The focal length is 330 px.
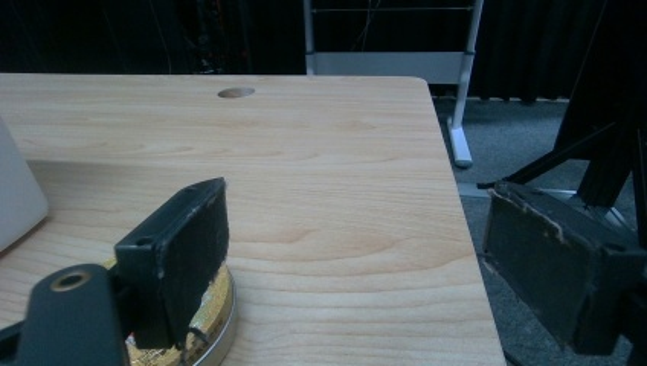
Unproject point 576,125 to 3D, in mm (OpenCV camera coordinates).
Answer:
(879, -198, 1143)

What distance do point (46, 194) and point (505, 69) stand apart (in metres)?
2.001

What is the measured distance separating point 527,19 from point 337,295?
6.466ft

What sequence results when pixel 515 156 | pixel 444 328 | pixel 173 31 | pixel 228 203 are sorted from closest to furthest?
pixel 444 328, pixel 228 203, pixel 515 156, pixel 173 31

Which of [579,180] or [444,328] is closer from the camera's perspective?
[444,328]

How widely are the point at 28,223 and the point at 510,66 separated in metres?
2.031

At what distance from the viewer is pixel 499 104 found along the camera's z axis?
191.9cm

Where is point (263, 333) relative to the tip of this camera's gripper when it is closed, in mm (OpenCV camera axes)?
(-35, 59, 30)

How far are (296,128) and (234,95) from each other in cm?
14.6

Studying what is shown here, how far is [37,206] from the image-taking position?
0.678 ft

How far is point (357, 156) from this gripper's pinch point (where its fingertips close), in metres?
0.168

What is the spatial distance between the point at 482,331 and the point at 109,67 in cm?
198.2

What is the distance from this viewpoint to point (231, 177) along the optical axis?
0.255 meters

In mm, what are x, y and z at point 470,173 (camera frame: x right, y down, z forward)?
(583, -38, 1307)

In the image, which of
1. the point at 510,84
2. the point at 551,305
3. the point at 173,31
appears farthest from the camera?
the point at 510,84

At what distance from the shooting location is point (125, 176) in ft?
0.859

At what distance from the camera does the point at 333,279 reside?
16.7cm

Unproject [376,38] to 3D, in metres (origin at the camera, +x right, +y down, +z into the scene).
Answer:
(0.254, -0.687, 1.579)

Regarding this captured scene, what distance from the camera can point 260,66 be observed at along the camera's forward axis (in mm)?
1752

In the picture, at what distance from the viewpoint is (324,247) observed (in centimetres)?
18.6

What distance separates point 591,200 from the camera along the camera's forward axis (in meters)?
1.094

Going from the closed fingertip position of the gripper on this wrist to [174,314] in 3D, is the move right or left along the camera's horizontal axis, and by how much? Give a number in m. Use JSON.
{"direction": "left", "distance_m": 0.039}

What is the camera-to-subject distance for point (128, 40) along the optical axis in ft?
5.164

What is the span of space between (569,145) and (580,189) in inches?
8.26

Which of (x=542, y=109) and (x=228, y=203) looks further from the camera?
(x=542, y=109)

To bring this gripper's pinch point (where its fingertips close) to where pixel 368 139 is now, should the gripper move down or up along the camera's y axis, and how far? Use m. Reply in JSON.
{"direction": "up", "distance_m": 0.046}
